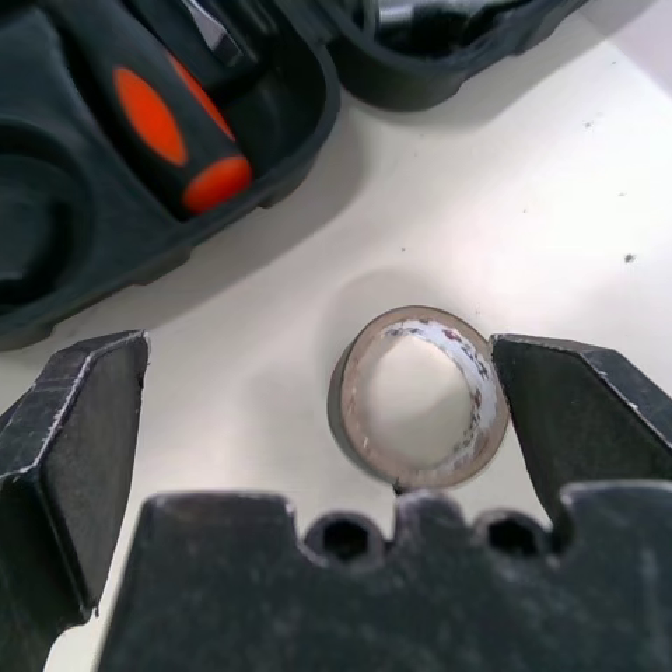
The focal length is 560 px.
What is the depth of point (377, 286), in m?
0.168
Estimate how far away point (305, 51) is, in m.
0.158
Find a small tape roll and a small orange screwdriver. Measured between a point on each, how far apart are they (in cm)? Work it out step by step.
Small tape roll: pixel (441, 329), depth ≈ 16.4 cm
Small orange screwdriver: pixel (186, 153), depth ≈ 15.2 cm
Offset across the image ≈ 8.7 cm
Depth offset = 16.4 − 15.2 = 1.2 cm
Total distance = √(offset across the image² + depth offset²) = √(8.7² + 1.2²) = 8.8 cm
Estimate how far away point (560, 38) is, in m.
0.193
